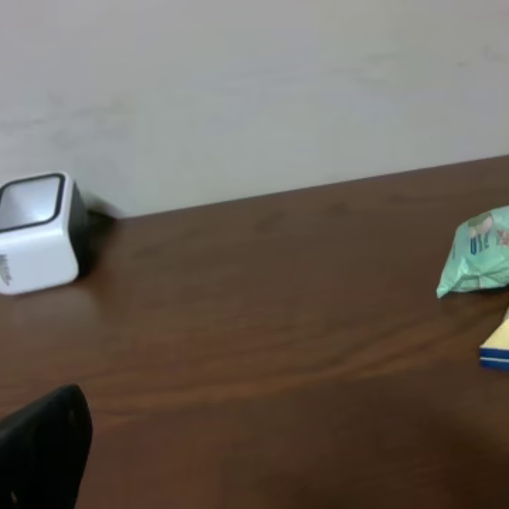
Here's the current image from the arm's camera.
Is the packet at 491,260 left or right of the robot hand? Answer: right
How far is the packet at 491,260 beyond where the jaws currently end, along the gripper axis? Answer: approx. 26.1 centimetres
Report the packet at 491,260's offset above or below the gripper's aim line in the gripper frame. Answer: 8.7 centimetres down
